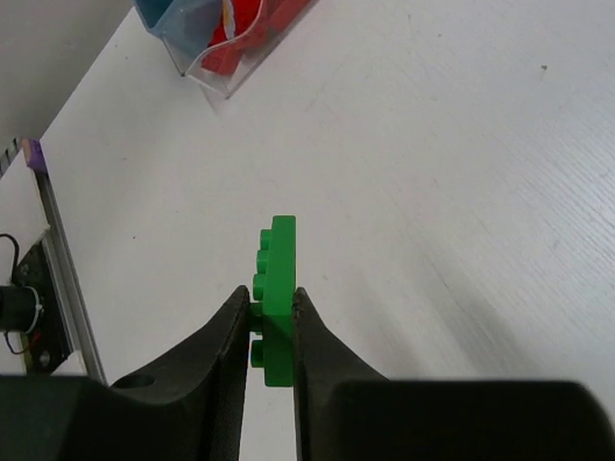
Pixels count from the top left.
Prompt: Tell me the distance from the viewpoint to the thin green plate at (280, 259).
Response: 6.3 in

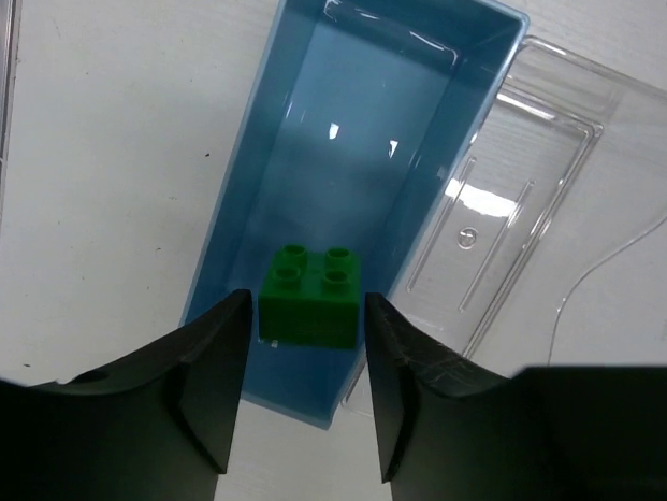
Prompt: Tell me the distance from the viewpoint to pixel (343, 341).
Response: 5.2 in

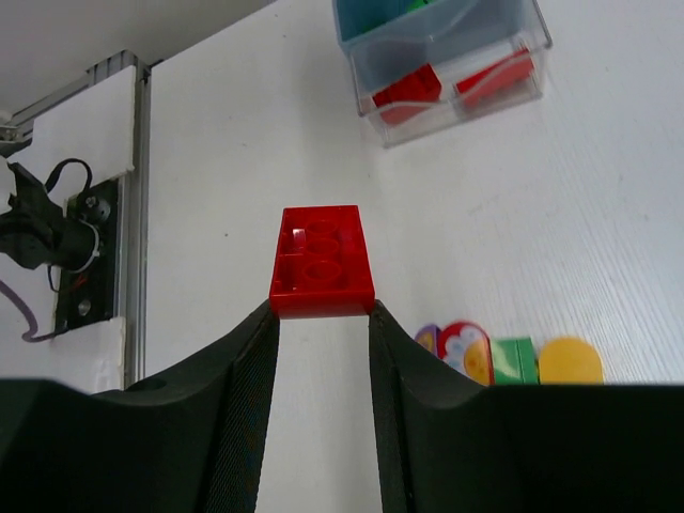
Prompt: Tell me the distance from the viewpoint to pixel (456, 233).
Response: 14.6 in

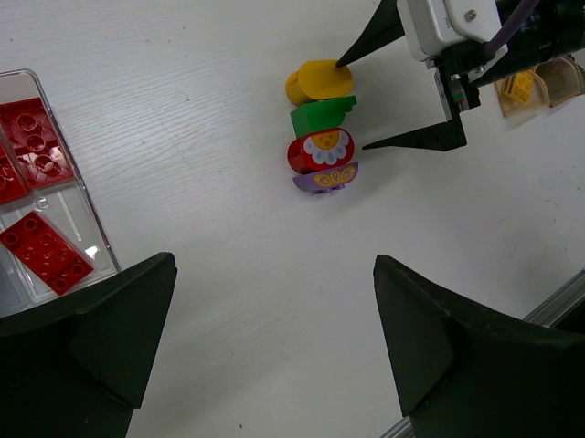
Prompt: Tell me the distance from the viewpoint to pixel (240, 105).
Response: 14.1 in

